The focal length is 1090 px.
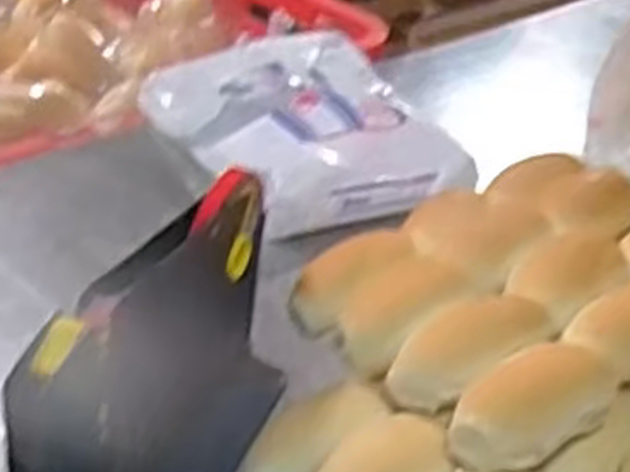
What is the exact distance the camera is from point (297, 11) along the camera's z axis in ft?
3.96

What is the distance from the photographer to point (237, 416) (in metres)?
0.61

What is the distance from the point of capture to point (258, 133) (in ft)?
2.70

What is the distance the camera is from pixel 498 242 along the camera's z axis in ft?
2.05

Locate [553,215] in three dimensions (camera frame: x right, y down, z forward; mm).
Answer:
(143, -12, 645)

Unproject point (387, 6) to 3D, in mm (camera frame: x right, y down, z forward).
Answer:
(133, -419, 1972)

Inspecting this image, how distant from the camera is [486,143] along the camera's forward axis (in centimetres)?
120.3

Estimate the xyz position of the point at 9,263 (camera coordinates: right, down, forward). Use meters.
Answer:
(-0.201, 0.018, 0.724)

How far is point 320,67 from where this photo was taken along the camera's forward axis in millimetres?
933

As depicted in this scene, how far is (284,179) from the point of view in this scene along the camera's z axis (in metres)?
0.77

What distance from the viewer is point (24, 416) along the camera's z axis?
0.43 m

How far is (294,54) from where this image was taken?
947mm

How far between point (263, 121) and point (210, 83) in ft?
0.35
